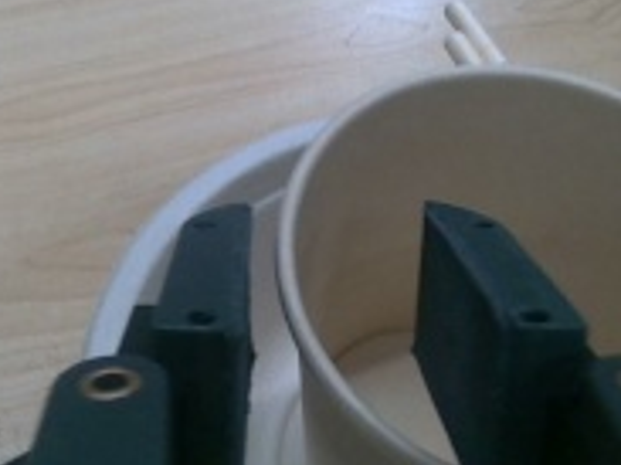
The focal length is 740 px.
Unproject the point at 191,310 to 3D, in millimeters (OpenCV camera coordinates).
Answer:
(-13, 9, 81)

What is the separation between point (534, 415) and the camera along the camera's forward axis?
0.258 ft

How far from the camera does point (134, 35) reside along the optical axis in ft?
0.791

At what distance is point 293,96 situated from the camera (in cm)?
23.4

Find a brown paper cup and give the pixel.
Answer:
[561, 239]

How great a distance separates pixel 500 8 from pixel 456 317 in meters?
0.208

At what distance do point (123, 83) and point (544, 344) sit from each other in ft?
0.596

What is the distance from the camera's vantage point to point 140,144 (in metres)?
0.214

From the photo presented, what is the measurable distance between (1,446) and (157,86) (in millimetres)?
118

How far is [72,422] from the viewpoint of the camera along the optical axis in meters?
0.065

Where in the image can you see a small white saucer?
[164, 232]

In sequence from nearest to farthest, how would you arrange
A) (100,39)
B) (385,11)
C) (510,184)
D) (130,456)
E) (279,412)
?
(130,456) < (510,184) < (279,412) < (100,39) < (385,11)

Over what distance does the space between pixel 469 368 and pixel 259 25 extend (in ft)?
0.622

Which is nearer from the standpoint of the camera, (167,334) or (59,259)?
(167,334)

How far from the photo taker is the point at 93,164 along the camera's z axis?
20.8 centimetres

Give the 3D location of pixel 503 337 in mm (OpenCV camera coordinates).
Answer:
(20, 11, 78)

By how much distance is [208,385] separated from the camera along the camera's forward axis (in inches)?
3.08

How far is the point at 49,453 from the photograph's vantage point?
0.201ft
